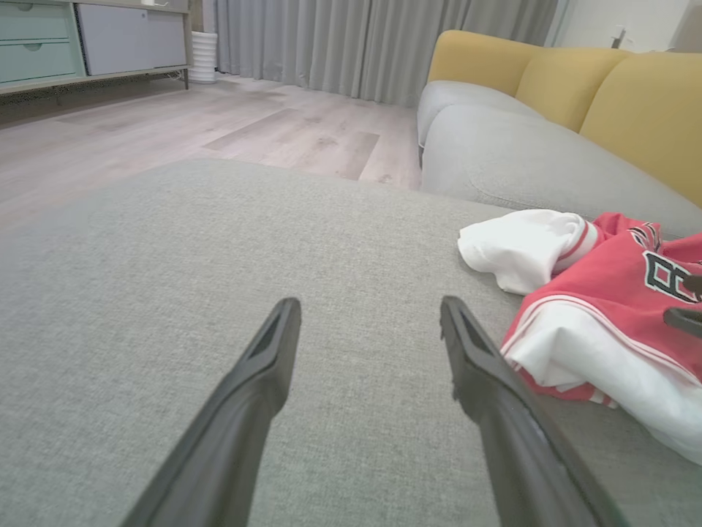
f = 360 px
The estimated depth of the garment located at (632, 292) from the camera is 209 millimeters.
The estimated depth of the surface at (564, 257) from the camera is 237 millimeters.
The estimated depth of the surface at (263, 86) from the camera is 3265 millimeters.
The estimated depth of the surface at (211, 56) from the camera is 2922 millimeters.
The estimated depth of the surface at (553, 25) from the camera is 2915 millimeters.
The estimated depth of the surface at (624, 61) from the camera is 1272 millimeters.
